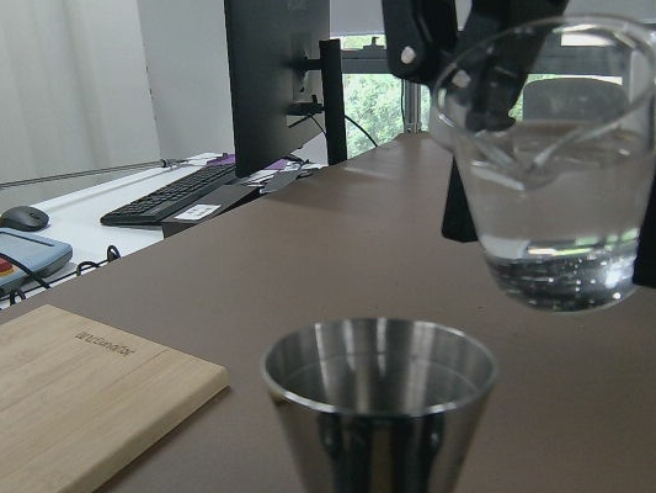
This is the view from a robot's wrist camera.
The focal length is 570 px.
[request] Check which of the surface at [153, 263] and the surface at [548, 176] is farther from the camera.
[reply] the surface at [153, 263]
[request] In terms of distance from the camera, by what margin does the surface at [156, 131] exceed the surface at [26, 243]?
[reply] ~132.8 centimetres
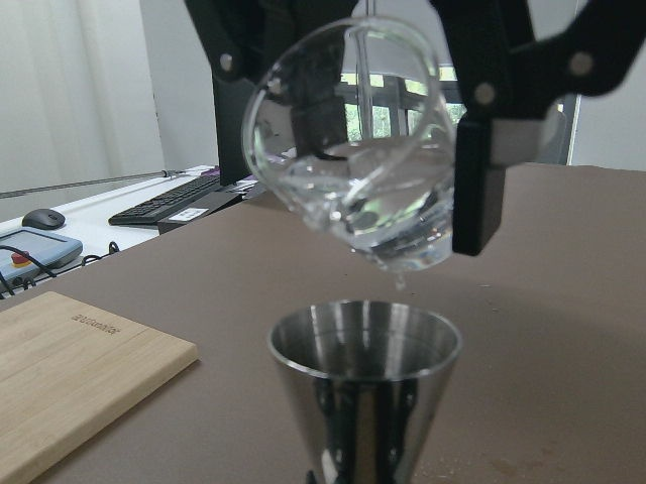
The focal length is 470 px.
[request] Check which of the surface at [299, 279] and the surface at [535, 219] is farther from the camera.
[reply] the surface at [535, 219]
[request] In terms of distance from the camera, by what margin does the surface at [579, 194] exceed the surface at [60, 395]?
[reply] ~53.1 centimetres
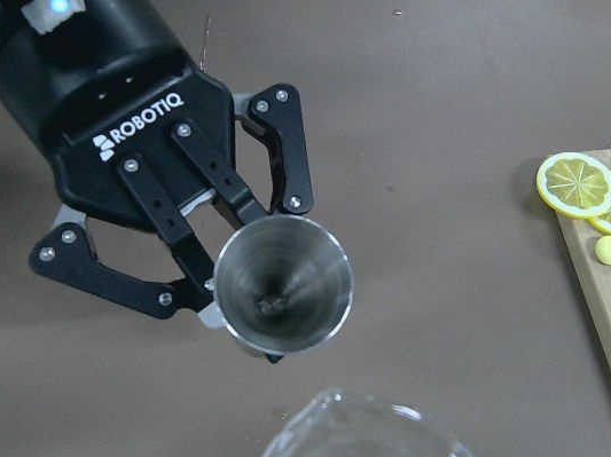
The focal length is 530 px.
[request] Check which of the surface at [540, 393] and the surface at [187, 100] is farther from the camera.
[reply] the surface at [540, 393]
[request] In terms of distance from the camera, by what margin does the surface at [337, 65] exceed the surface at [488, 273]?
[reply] ~7.3 centimetres
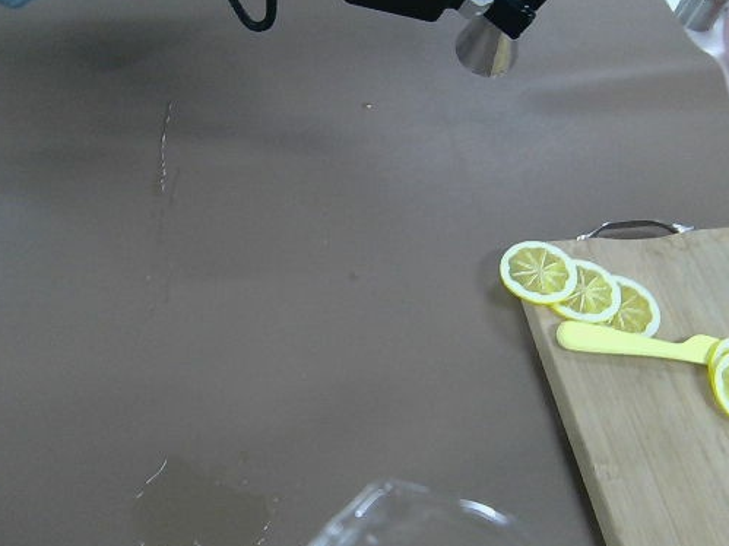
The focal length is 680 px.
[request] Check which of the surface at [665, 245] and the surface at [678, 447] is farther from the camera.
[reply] the surface at [665, 245]
